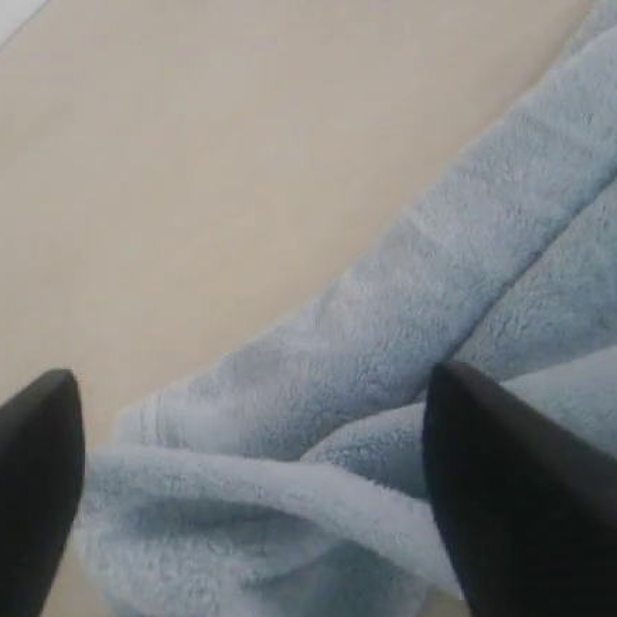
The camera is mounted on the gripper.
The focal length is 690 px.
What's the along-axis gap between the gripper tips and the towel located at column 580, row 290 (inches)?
4.5 inches.
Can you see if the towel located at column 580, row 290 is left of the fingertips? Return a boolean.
False
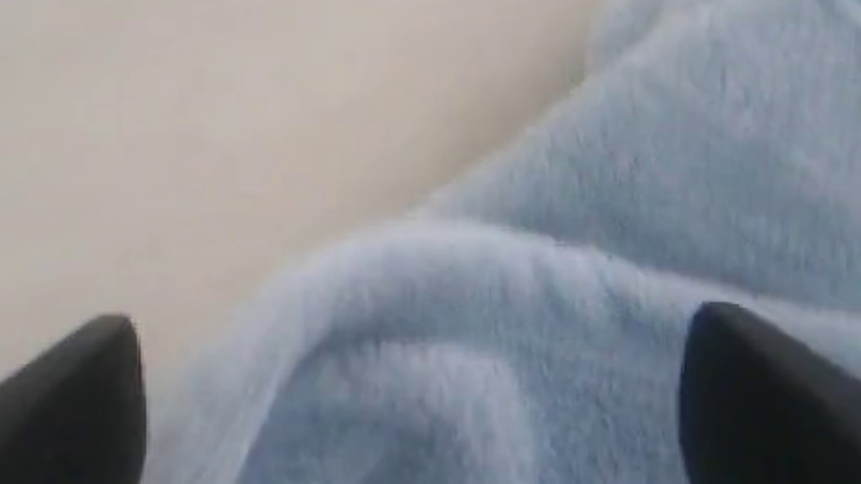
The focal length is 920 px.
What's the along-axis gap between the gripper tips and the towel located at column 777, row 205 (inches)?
3.0 inches.
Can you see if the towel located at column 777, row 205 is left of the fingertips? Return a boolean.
False
